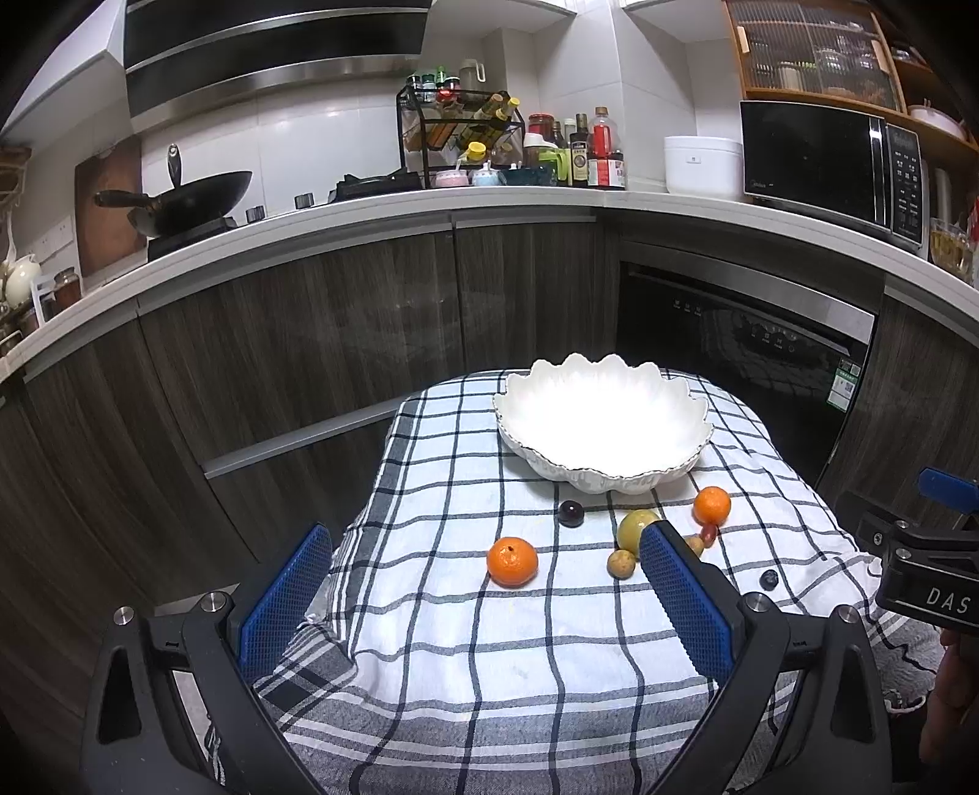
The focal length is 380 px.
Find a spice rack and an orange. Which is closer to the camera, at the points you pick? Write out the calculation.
Spice rack: pixel (457, 129), depth ~ 86.2 cm
Orange: pixel (512, 562), depth ~ 31.0 cm
Compare the depths: 31.0 < 86.2
Closer to the camera: orange
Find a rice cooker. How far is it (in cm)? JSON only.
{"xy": [703, 165], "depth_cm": 66.2}
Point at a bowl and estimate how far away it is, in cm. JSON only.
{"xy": [603, 422], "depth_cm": 52.8}
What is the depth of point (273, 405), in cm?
60.8
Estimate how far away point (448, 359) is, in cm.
74.5
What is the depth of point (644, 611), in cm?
27.9
